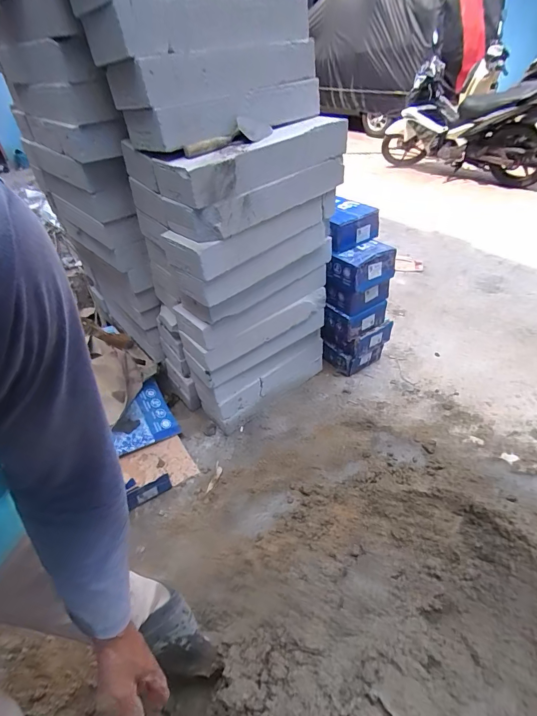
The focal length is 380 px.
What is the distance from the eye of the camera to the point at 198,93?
99.1 centimetres

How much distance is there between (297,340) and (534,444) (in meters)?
0.991

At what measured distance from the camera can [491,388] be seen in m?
1.683

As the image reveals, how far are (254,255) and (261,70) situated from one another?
19.38 inches

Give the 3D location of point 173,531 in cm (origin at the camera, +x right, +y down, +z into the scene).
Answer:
(-32.9, 60.3, 131.9)

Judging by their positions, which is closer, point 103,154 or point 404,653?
point 404,653

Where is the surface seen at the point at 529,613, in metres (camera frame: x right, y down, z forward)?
(0.673, 0.659, 0.979)

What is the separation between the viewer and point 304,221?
50.19 inches

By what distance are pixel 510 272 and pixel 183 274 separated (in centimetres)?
221.2

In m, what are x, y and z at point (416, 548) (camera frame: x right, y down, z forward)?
(0.466, 0.599, 1.190)

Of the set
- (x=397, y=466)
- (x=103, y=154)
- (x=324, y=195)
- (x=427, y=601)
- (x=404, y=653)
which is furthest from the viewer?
(x=397, y=466)

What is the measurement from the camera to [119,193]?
1230mm

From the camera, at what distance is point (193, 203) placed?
991 mm

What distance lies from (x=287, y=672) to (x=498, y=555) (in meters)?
0.660

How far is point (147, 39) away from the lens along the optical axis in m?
0.870

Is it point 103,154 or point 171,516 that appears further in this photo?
point 171,516

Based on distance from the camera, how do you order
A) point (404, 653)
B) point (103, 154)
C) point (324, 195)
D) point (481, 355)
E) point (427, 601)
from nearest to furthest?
1. point (404, 653)
2. point (427, 601)
3. point (103, 154)
4. point (324, 195)
5. point (481, 355)

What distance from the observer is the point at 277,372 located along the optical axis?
1619 millimetres

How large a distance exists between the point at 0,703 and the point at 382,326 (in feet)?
5.249

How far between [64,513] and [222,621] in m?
0.845

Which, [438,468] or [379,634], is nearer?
[379,634]

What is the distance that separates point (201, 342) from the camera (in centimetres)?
132.0

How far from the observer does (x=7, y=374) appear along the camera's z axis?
8.39 inches
